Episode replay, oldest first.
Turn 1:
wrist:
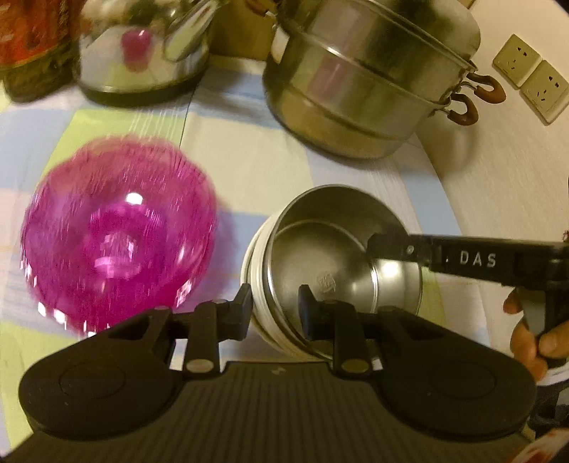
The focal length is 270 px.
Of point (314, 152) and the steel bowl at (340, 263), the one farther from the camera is point (314, 152).
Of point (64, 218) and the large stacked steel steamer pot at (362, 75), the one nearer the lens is point (64, 218).
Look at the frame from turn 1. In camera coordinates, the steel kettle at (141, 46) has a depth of 9.3 inches.
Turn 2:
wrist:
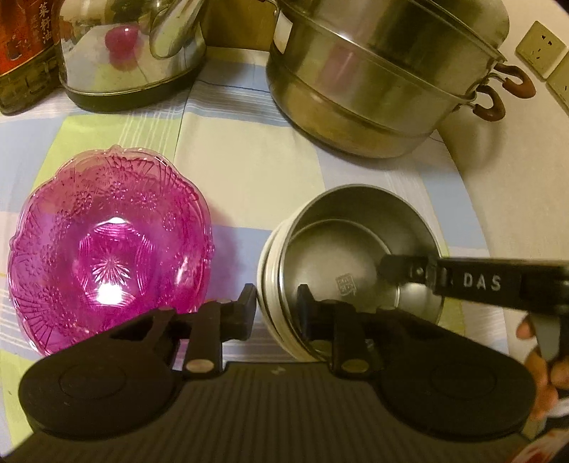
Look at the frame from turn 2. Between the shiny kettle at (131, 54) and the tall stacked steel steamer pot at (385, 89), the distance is 10.7 inches.
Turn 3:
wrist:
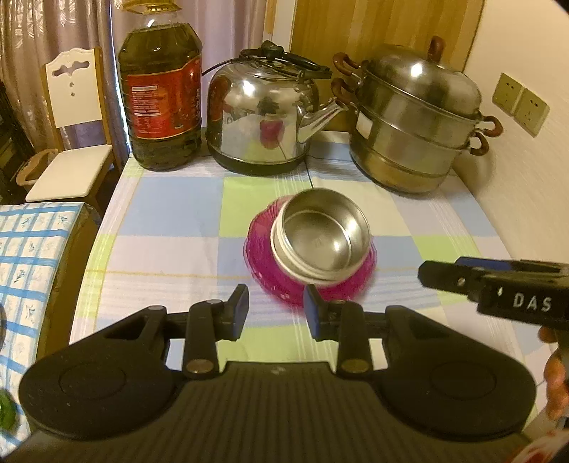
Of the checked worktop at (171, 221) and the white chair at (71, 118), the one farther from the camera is the white chair.
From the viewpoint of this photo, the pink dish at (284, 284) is 12.8 inches away.
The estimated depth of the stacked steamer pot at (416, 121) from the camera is 15.7 inches.
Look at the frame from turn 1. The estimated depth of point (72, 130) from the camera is 10.1 inches.
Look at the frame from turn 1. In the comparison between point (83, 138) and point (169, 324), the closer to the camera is point (169, 324).
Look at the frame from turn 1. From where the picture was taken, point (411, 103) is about 10.4 inches away.
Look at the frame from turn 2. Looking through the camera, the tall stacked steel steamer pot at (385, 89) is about 8.6 inches away.
